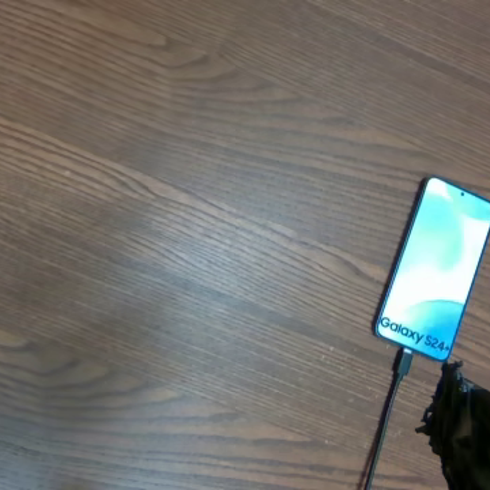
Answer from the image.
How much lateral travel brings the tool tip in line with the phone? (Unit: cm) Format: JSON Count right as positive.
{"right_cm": 22.3}

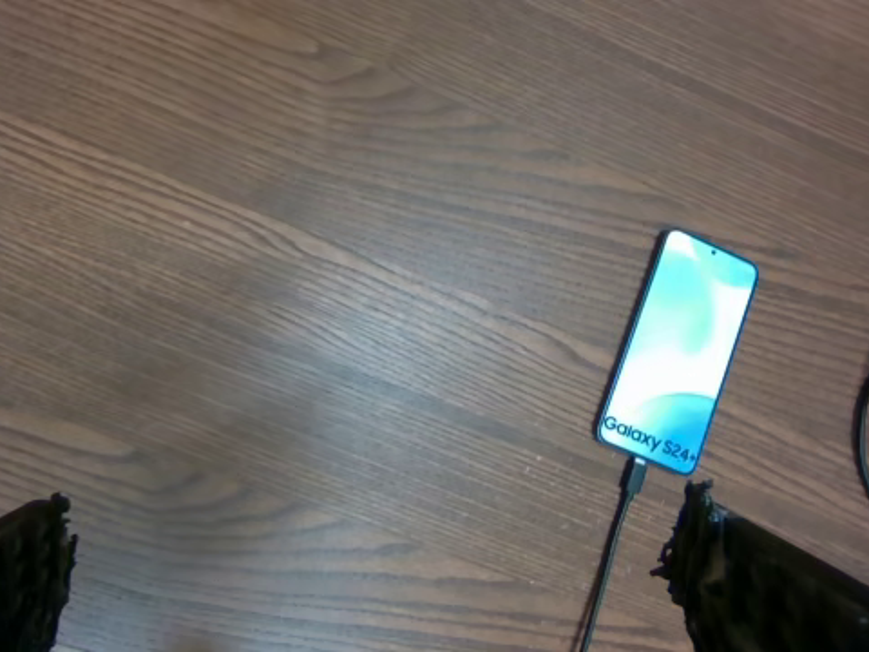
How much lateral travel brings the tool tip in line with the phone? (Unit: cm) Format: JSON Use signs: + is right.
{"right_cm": 21.9}

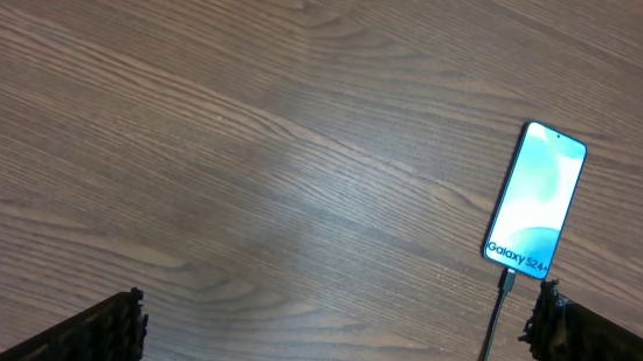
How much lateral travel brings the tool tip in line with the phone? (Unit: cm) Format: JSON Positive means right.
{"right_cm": 21.9}

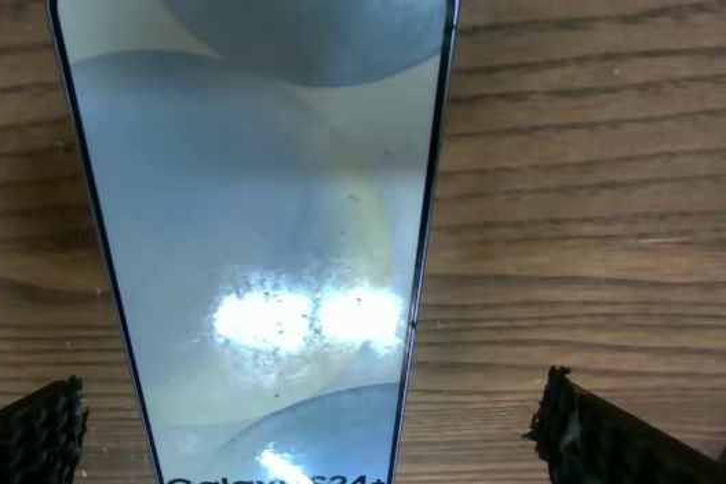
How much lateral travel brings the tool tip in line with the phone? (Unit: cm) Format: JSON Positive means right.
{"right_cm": -0.7}

